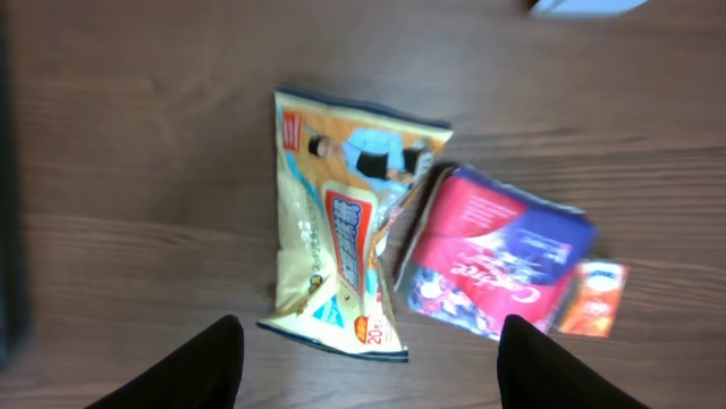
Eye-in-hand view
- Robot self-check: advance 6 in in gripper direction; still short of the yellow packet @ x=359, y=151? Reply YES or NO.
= YES
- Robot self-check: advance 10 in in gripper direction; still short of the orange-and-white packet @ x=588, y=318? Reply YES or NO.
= NO
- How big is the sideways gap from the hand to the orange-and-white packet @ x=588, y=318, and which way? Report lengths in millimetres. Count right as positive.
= 212
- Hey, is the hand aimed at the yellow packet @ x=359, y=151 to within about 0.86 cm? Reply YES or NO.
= NO
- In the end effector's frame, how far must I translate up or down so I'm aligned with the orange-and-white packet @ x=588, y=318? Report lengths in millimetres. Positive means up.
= -175
